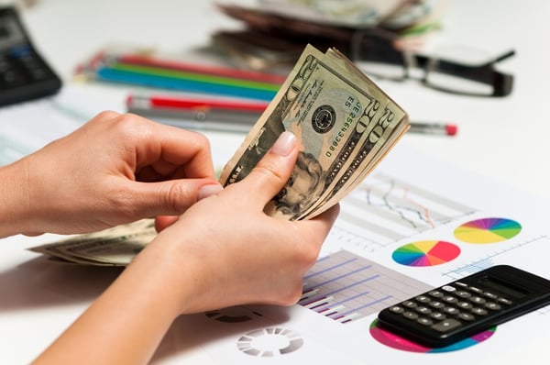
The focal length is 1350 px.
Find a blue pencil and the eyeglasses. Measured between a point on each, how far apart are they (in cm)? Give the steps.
Blue pencil: at (181, 83), depth ≈ 116.4 cm
Eyeglasses: at (431, 68), depth ≈ 116.9 cm
Gap in the image plane ≈ 21.6 cm
Depth gap = 116.9 - 116.4 = 0.5 cm
Total distance = √(gap in the image plane² + depth gap²) = √(21.6² + 0.5²) = 21.6 cm
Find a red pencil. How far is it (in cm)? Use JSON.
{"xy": [203, 69], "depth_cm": 117.7}
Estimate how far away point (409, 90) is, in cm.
116.1
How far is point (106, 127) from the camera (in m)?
0.861
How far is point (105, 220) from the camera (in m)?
0.841
